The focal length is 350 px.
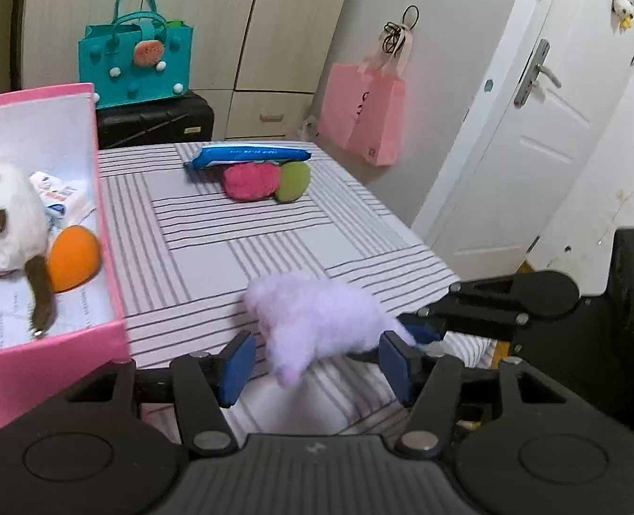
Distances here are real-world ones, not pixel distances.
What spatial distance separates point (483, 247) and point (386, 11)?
0.962 m

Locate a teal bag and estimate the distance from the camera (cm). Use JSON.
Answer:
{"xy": [135, 58], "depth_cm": 66.3}

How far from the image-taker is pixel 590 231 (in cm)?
129.8

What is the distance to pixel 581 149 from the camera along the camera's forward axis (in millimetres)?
1144

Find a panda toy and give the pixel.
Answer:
(2, 219)

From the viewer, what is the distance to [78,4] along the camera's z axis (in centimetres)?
58.6

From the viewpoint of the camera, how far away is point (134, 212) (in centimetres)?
30.9

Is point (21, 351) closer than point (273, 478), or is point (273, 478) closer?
point (273, 478)

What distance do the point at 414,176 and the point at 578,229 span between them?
1043 mm

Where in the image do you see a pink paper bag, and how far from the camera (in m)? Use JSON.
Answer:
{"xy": [367, 115], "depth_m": 0.986}

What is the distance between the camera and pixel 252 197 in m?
0.367

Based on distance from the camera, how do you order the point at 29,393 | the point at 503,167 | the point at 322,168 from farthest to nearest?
the point at 503,167 → the point at 322,168 → the point at 29,393

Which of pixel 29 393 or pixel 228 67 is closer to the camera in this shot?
pixel 29 393

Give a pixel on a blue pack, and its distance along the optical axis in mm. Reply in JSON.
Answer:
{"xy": [249, 155], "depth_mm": 357}

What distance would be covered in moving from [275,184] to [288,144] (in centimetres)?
17.5

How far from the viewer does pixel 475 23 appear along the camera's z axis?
0.692 meters

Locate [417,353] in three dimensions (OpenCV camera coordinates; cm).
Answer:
(3.6, 3.4, 12.0)

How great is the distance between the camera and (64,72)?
2.287ft

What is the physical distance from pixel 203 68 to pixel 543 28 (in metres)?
1.024

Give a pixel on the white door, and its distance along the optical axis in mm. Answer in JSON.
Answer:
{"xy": [523, 143], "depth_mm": 960}

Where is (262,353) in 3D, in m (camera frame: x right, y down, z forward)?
(-0.038, 0.068, 0.241)

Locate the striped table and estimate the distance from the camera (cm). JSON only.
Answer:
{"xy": [215, 248], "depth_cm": 30.8}

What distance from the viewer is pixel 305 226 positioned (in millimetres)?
371
